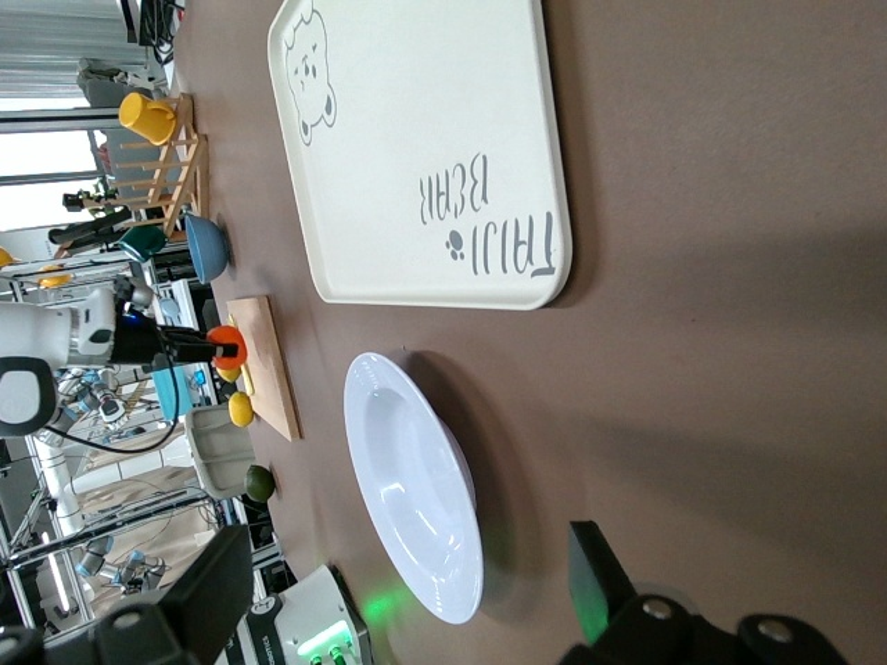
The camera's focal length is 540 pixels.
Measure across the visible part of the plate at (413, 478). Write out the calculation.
True span: about 20.9 cm
Opposite edges: (365, 353), (468, 619)
Span in the image = sqrt((468 - 365)^2 + (619 - 353)^2) = 285 px
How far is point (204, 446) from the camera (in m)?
2.169
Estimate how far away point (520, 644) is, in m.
0.396
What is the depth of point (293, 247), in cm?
65.9
